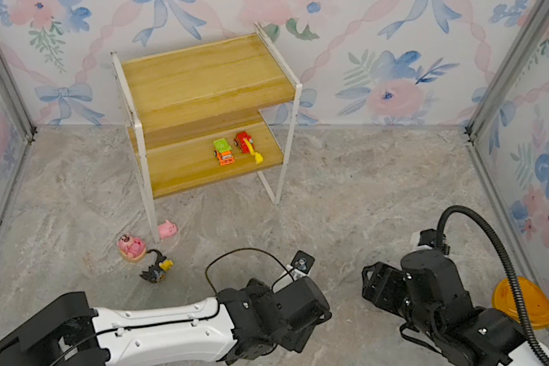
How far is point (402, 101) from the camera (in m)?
1.211
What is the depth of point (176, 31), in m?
1.053
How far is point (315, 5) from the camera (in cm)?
100.6
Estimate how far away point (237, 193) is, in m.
1.108
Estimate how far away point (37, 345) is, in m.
0.461
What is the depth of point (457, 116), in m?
1.253
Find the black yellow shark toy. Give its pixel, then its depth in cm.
(158, 269), 94.6 cm
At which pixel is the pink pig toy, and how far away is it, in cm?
(167, 229), 101.5 cm
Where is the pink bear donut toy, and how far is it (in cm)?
(131, 248), 97.7 cm
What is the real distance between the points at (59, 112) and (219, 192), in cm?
48.5
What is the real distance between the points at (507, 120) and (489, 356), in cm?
80.3
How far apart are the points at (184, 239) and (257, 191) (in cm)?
21.2
